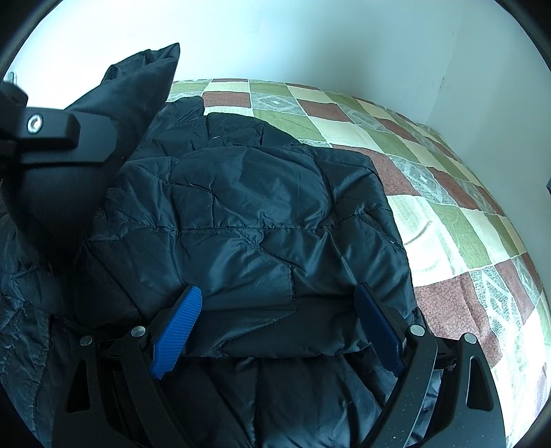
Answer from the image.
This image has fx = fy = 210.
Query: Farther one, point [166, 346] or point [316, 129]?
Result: Point [316, 129]
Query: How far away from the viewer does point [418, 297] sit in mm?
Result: About 128mm
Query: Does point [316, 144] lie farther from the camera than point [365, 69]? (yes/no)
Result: No
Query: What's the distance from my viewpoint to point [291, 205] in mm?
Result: About 138mm
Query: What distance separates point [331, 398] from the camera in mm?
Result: About 79mm
